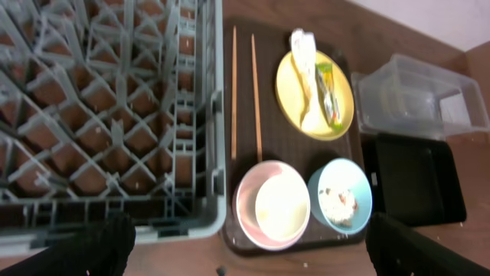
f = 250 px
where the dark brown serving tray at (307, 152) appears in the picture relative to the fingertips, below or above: above
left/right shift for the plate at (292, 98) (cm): 8.5 to the right
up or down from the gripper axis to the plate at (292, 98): down
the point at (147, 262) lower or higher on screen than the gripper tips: lower
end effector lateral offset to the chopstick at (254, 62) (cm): 1.4 to the right
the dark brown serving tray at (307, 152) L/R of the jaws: right
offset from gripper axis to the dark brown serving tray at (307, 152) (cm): 11.1 to the right and 15.2 down
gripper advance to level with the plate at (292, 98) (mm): 383
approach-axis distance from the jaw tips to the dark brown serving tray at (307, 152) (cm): 32.7
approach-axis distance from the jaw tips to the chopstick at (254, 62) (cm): 39.2
